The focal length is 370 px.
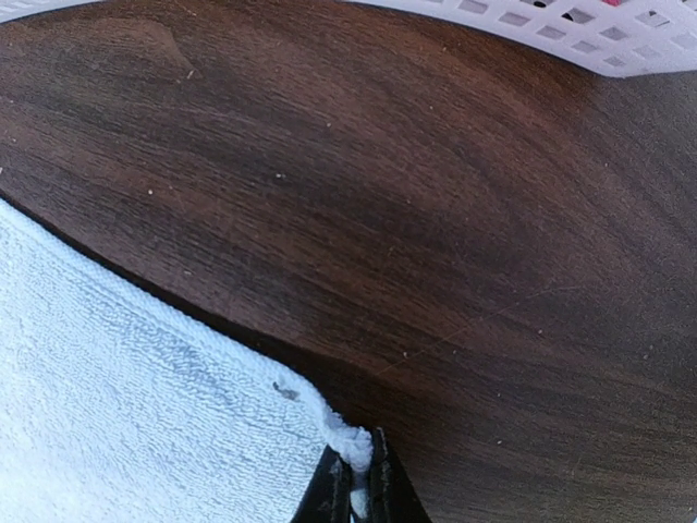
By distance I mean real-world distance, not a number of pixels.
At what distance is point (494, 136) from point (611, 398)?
9.3cm

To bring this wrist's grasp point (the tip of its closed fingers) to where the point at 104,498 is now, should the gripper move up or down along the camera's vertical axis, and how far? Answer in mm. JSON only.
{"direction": "down", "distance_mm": 31}

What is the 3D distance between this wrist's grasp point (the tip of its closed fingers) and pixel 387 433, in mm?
10

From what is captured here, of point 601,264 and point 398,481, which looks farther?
point 601,264

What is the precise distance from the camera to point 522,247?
95mm

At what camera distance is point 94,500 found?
0.300ft

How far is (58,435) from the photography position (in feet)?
0.30

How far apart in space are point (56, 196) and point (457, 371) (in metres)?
0.14

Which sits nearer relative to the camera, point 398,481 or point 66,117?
point 398,481

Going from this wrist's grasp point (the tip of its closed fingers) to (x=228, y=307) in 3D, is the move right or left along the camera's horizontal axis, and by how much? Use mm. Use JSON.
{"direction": "left", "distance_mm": 35}

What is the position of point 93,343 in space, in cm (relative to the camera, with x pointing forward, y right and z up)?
(9.2, -8.0, -2.6)

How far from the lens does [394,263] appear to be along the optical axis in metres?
0.10

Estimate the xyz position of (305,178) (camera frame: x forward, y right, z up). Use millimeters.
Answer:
(94, -13, 21)

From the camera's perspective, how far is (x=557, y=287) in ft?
0.31

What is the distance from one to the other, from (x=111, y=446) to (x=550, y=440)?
14.2 centimetres

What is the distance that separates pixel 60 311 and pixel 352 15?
0.13m

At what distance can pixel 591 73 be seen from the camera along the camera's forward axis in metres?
0.09

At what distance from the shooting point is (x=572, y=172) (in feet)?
0.31

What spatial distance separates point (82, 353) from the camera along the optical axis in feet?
0.30

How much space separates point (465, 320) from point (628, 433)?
8.3 cm

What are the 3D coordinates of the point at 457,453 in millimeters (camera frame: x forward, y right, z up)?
(96, 31, -57)

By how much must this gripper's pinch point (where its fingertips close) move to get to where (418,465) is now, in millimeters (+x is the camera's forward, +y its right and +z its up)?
(4, 17, -6)

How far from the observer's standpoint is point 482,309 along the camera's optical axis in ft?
0.31

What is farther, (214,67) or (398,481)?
(214,67)
